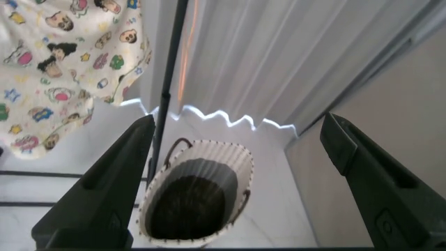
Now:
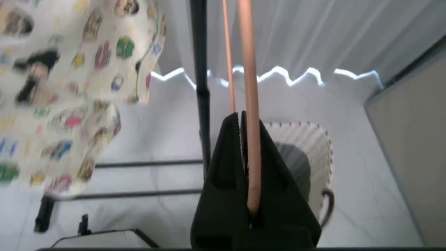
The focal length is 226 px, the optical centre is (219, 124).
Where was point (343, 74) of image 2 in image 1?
[269, 123]
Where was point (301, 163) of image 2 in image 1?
[232, 180]
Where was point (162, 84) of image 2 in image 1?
[119, 108]
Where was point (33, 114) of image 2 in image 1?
[39, 80]
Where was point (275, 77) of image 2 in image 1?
[218, 118]
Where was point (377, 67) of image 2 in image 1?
[294, 122]
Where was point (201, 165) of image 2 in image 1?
[144, 182]
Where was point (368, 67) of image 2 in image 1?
[287, 121]
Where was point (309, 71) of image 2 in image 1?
[244, 117]
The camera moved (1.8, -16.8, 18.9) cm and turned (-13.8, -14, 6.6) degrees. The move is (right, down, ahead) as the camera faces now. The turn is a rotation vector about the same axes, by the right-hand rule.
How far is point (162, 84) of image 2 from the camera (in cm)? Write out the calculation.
In image 1: (119, 108)
Lens distortion: small
Corrected for the turn = (119, 108) rotated by (13.8, 14, -6.6) degrees = (173, 63)
Shift in y = 63 − 84 = -21 px
Pixels from centre = 63 − 124 = -61 px
Depth = (focal length × move down − pixels from centre × move ahead) / shift = (226 × (-16.8) − (-61) × 18.9) / (-21) = (-3796.8 − (-1152.9)) / (-21) = -2643.9 / (-21) = 125.9 cm
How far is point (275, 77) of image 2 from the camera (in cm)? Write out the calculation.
In image 1: (218, 118)
Lens distortion: small
Corrected for the turn = (218, 118) rotated by (13.8, 14, -6.6) degrees = (271, 58)
Shift in y = 58 − 77 = -19 px
Pixels from centre = 58 − 124 = -66 px
Depth = (focal length × move down − pixels from centre × move ahead) / shift = (226 × (-16.8) − (-66) × 18.9) / (-19) = (-3796.8 − (-1247.4)) / (-19) = -2549.4 / (-19) = 134.2 cm
